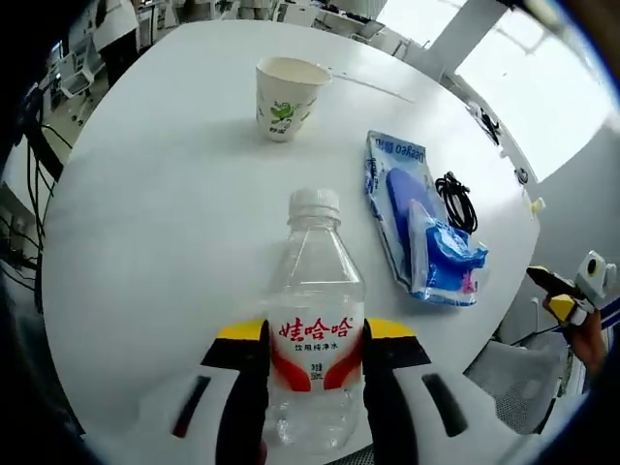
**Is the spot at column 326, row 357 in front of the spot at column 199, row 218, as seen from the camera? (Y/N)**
Y

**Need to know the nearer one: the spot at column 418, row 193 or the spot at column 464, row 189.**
The spot at column 418, row 193

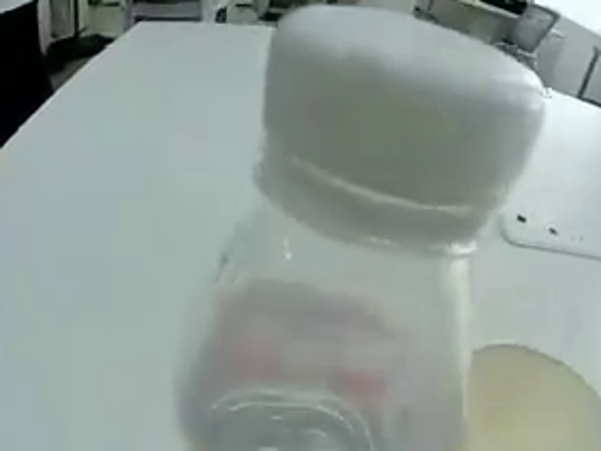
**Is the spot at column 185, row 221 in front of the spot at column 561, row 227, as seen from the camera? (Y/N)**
Y

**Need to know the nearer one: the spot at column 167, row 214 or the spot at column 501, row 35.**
The spot at column 167, row 214

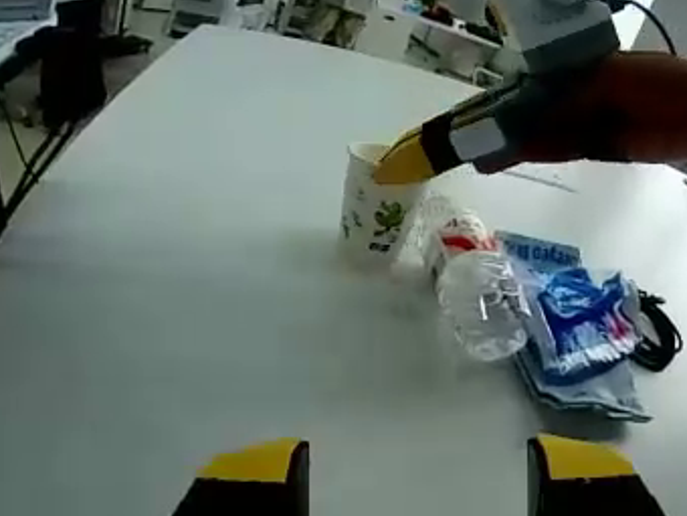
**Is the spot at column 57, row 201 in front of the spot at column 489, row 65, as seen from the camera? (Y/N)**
Y

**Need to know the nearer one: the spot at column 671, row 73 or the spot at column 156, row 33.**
The spot at column 671, row 73

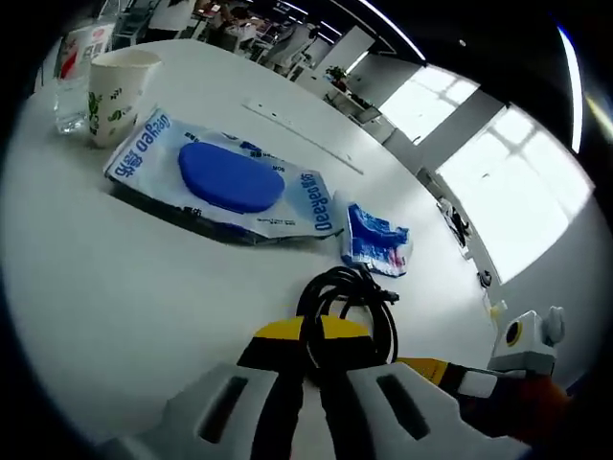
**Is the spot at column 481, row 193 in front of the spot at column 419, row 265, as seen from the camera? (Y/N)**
N

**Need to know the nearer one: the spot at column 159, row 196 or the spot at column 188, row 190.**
The spot at column 159, row 196

